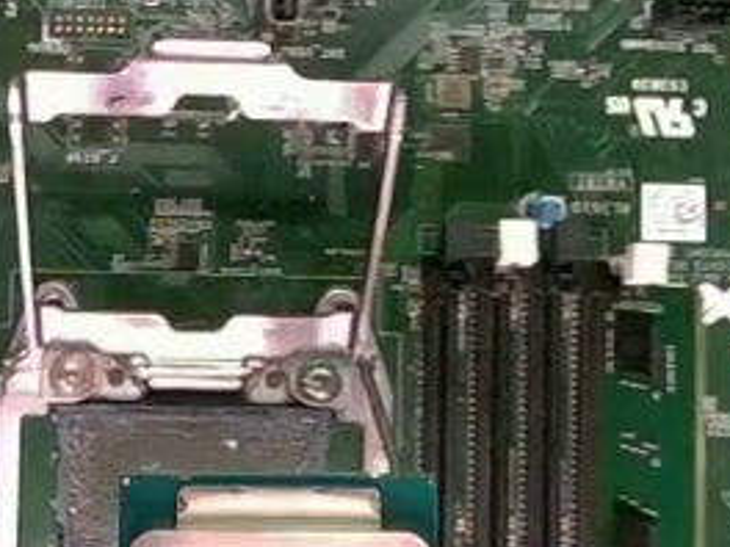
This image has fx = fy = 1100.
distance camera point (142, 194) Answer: 0.209 meters or so.
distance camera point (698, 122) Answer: 0.229 meters or so.
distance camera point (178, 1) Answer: 0.209 meters or so.
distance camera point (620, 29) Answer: 0.226 meters or so.
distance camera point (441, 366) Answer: 0.217 meters or so.
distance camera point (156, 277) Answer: 0.210 meters or so.
